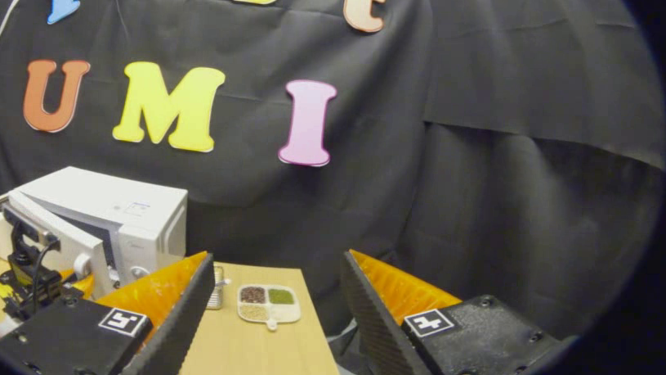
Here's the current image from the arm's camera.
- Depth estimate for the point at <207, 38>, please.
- About 66.2cm.
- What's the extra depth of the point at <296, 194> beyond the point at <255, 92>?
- About 13.3cm.
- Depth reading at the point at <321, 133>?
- About 88.0cm.
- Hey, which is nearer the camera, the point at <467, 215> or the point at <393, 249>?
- The point at <467, 215>.
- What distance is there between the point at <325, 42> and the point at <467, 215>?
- About 82.9cm.
